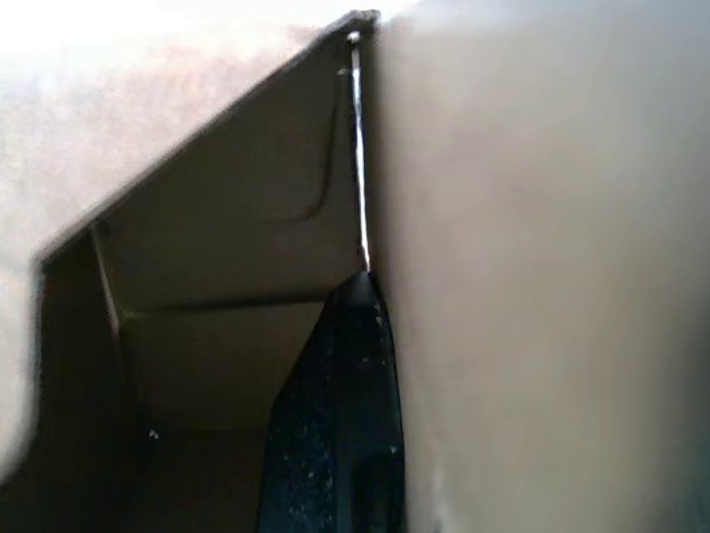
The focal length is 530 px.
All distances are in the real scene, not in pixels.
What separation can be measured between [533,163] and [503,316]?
20 mm

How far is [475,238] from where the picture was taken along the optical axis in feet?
0.242

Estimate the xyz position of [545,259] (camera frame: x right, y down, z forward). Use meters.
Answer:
(0.023, -0.001, 0.066)

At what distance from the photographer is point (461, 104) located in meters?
0.075

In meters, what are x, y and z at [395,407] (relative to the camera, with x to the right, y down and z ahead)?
(0.005, 0.018, 0.070)

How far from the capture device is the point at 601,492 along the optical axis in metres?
0.063

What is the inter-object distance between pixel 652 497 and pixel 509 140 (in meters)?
0.044

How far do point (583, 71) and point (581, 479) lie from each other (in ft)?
0.156

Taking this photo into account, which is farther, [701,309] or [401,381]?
[401,381]

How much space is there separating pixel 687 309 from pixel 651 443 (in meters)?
0.015

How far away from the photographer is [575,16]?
2.40 inches

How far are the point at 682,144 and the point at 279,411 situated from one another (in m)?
0.055

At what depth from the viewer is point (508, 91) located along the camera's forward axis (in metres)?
0.068

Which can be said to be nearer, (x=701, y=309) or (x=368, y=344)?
(x=701, y=309)

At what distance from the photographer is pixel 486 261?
7.3 centimetres

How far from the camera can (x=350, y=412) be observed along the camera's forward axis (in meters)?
0.067

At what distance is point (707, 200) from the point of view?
0.170 ft

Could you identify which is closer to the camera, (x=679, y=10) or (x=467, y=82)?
(x=679, y=10)

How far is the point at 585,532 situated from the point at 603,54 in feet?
0.180

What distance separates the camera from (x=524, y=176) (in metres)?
0.067

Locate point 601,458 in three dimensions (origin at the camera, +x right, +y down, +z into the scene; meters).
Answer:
(0.028, 0.022, 0.063)
